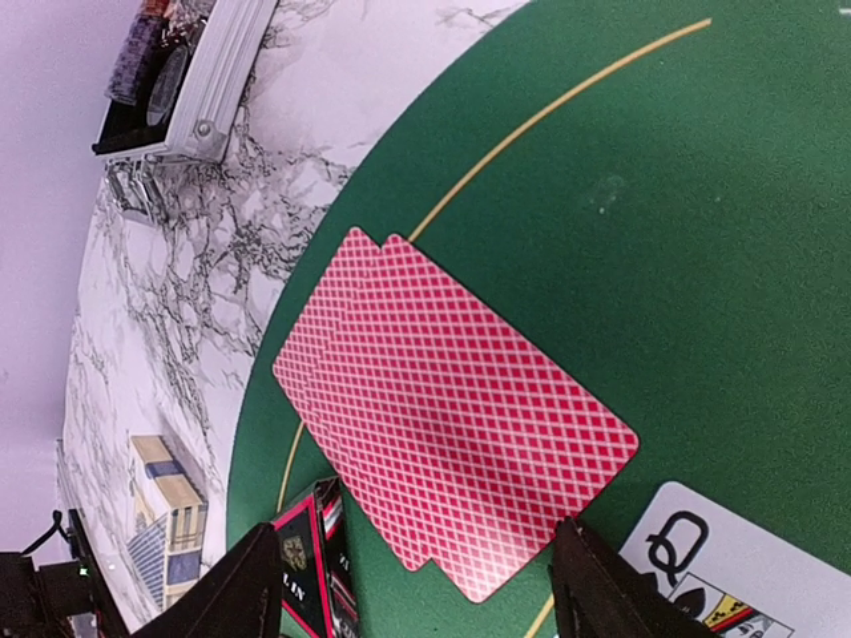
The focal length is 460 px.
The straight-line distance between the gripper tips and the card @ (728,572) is 2.7 in.
